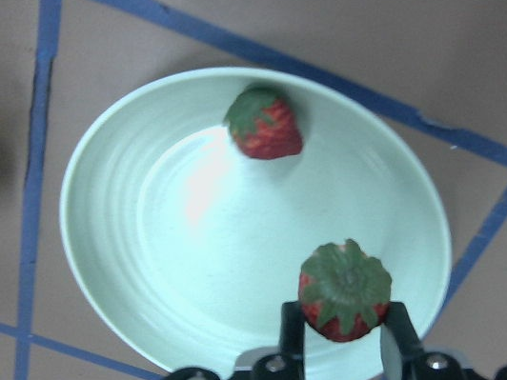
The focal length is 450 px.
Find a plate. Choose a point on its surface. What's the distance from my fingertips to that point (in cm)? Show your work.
Where the fingertips would meet: pixel (345, 328), depth ≈ 15.9 cm
Plate: pixel (144, 241), depth ≈ 24.9 cm
Ahead = object depth - fingertip depth = 24.9 - 15.9 = 9.0 cm
Right of the fingertips ≈ -10.5 cm
Down from the fingertips ≈ -2.7 cm
Straight-line distance = √(ahead² + right² + down²) = √(9.0² + (-10.5)² + (-2.7)²) = 14.1 cm
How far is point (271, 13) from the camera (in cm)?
19.6
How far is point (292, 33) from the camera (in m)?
0.199
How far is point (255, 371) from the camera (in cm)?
10.8
